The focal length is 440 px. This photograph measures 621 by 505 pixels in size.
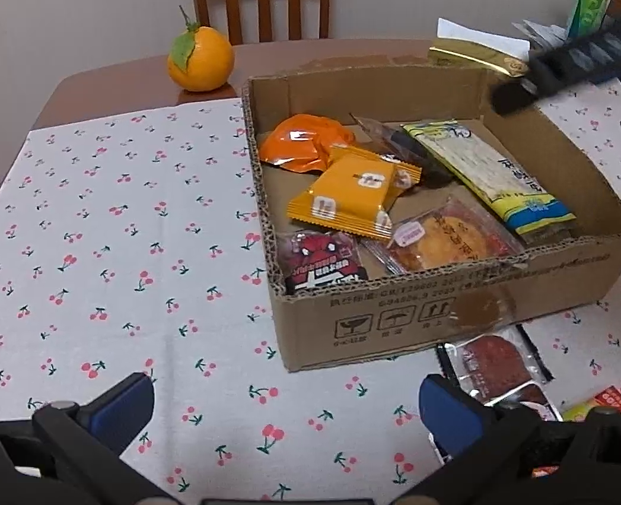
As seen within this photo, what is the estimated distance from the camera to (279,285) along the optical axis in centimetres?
20.9

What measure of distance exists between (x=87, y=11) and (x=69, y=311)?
1.147m

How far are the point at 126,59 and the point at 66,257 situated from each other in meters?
1.091

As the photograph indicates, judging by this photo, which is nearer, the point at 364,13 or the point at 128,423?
the point at 128,423

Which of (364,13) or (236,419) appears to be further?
(364,13)

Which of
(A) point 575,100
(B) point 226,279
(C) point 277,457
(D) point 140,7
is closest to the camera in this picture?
(C) point 277,457

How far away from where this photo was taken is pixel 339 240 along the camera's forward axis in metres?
0.291

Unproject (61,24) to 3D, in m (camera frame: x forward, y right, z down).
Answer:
(1.028, -0.719, -0.686)

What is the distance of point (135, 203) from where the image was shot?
36.3cm

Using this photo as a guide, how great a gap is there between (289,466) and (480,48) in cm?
49.7

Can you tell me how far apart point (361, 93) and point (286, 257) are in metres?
0.211

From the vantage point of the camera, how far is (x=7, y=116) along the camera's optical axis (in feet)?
3.890

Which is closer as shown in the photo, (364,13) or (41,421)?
(41,421)

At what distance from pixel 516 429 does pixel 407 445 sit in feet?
0.547

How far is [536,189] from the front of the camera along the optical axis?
33.3 cm

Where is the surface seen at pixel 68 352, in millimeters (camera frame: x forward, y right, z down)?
(263, -164, 67)

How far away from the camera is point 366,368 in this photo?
264 mm

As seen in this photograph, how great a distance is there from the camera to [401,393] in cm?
25.3

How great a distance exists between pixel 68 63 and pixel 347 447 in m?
1.363

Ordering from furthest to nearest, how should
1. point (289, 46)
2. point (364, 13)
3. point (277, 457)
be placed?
point (364, 13) > point (289, 46) > point (277, 457)

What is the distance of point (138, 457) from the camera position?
21.9 cm

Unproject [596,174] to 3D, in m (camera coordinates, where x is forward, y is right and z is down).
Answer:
(0.283, 0.219, -0.061)

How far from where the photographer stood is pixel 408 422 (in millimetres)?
240
